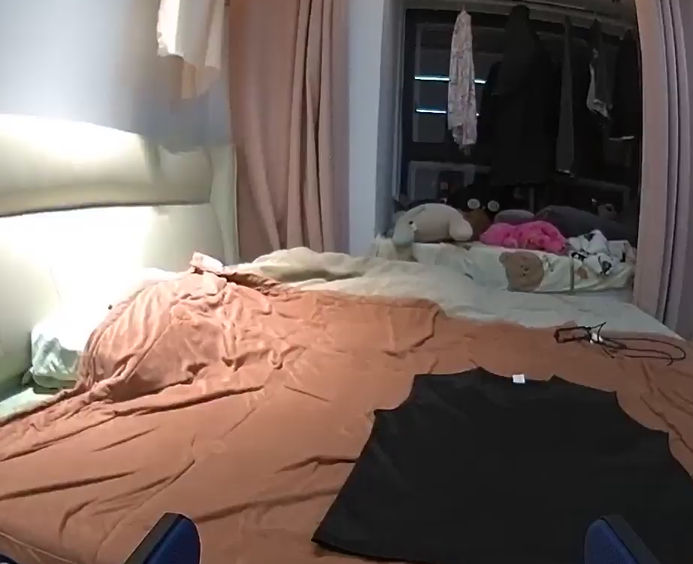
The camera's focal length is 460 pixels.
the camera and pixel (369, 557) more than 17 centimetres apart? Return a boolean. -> true
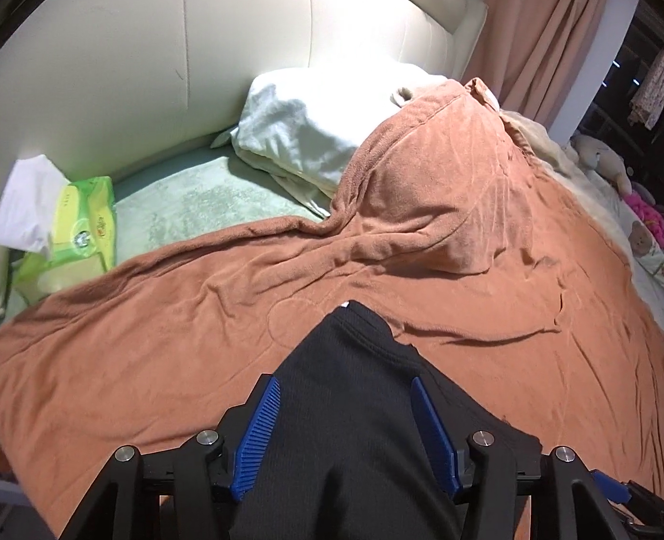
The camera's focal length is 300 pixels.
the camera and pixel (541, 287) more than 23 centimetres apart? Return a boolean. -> true
